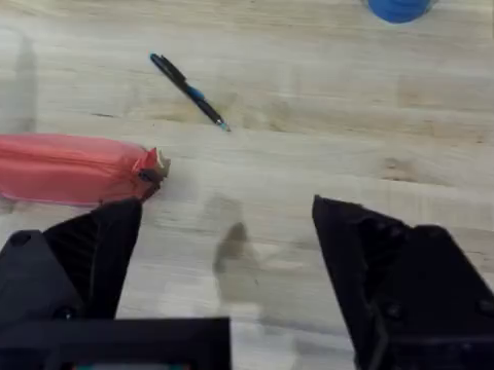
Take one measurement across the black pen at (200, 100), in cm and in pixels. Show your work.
Actual span ≈ 14.5 cm
Edges: (153, 53), (229, 130)
Span in pixels = √((229 − 153)² + (130 − 53)²) = 108 px
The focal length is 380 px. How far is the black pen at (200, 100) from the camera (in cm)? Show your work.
Depth = focal length × actual span ÷ span in pixels = 380 × 14.5 ÷ 108 = 51.0 cm
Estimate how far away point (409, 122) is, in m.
0.447
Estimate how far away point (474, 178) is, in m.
0.428
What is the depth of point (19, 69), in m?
0.514
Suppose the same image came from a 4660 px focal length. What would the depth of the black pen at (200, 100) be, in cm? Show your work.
Depth = focal length × actual span ÷ span in pixels = 4660 × 14.5 ÷ 108 = 625.6 cm
